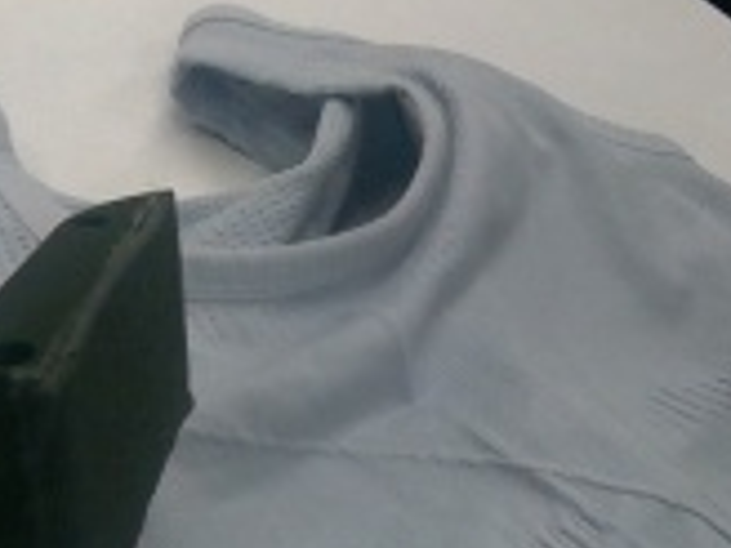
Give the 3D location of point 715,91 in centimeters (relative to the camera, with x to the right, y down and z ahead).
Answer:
(17.2, -8.9, 47.3)

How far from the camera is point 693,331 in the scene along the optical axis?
32.0 cm

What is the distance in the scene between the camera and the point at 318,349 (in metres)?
0.27

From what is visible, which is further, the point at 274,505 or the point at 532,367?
the point at 532,367

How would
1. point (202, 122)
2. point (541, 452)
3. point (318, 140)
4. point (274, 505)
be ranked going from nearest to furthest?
point (274, 505), point (541, 452), point (318, 140), point (202, 122)

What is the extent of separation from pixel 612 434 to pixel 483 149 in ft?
0.32

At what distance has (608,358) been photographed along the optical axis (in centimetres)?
30.4

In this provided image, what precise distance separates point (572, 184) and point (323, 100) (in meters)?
0.09

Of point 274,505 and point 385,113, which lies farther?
point 385,113

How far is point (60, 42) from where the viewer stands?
35.3cm

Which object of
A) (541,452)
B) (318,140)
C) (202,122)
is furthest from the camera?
(202,122)

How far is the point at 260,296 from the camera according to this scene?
10.74 inches

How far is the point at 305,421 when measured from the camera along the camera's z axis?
26.0 cm

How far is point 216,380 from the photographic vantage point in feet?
0.84

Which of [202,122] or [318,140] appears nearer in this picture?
[318,140]

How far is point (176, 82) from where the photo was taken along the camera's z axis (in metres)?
0.34

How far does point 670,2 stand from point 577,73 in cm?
11.7

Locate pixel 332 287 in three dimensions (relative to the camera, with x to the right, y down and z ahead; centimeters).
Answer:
(-0.9, 0.4, 28.0)

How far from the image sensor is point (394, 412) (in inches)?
10.76

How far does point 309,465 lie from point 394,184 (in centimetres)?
10.4

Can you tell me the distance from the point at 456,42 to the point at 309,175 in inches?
6.39

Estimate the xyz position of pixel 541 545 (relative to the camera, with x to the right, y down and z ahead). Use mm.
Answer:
(49, 75, 259)

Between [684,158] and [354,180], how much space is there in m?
0.14
